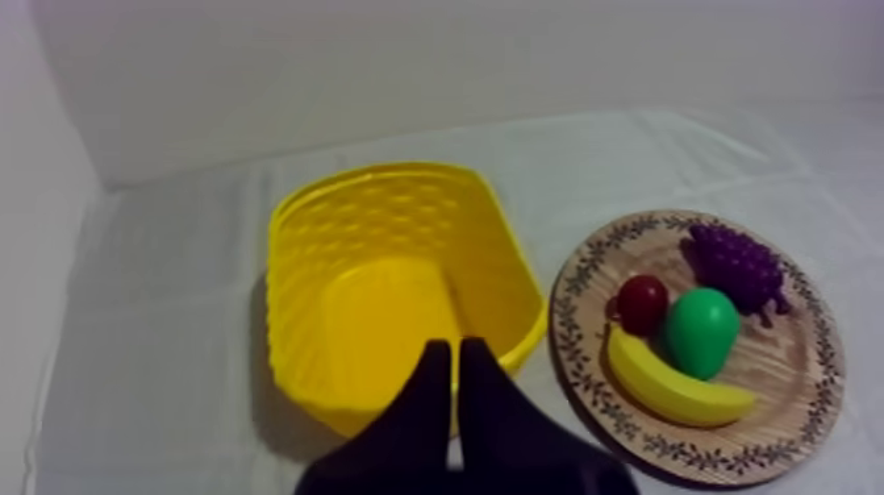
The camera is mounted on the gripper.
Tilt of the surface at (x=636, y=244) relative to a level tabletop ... 7 degrees
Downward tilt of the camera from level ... 46 degrees
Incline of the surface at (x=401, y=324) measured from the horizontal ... 2 degrees
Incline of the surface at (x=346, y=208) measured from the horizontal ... 85 degrees
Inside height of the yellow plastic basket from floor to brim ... 0.107 m
